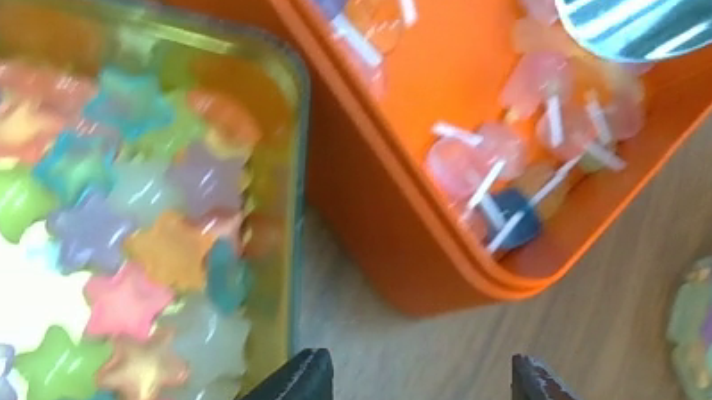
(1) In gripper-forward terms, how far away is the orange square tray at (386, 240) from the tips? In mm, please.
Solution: 60 millimeters
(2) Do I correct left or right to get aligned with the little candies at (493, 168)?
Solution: right
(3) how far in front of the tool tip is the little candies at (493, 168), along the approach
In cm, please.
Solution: 11.3 centimeters
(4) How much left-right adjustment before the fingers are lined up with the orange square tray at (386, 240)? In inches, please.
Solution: left by 0.5 inches
